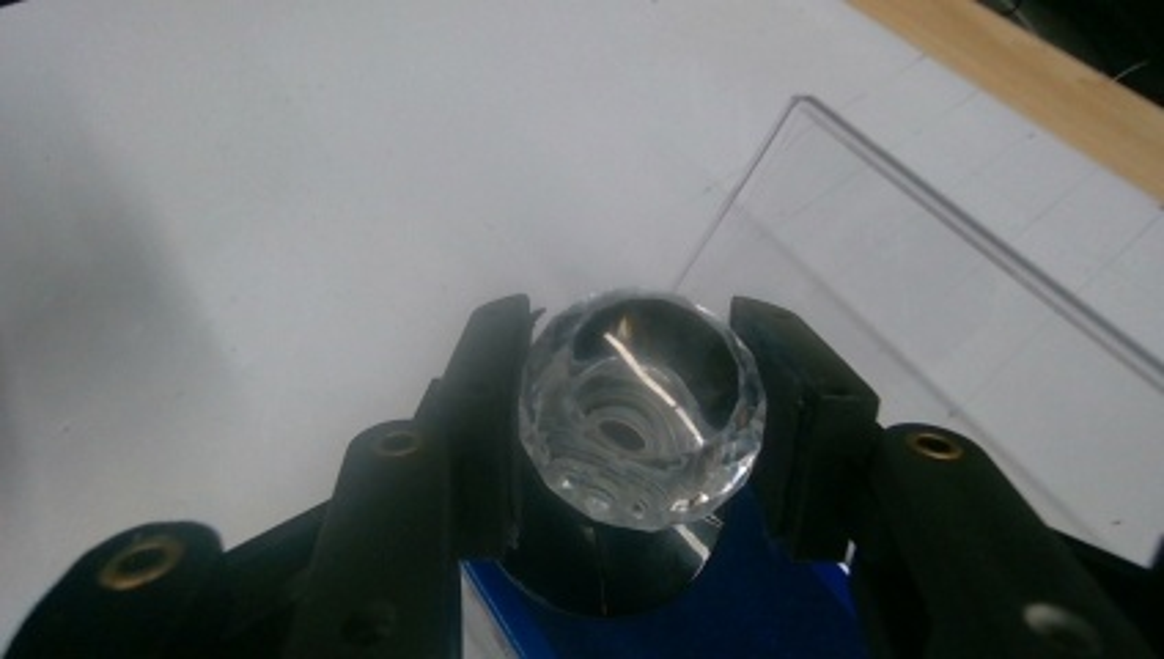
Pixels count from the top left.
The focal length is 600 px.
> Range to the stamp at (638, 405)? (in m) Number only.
0.084
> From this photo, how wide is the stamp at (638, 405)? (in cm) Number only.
3.1
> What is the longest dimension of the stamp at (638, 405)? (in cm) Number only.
5.3
